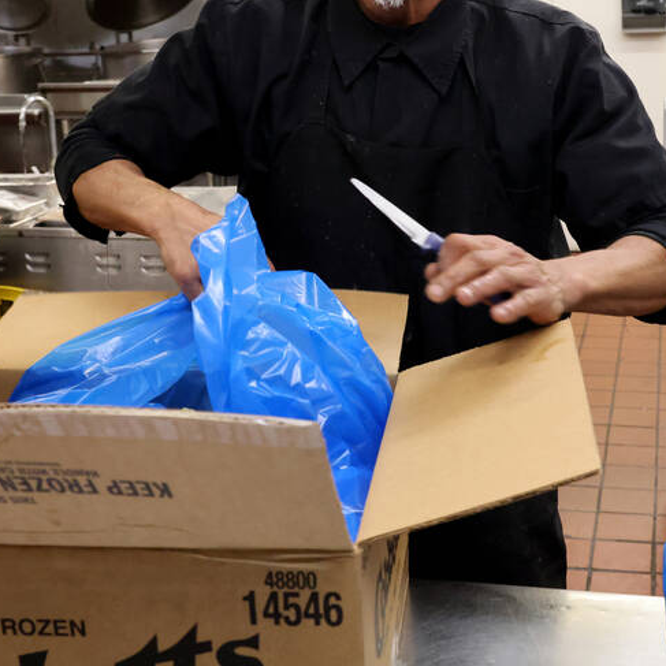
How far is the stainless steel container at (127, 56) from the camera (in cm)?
574.6
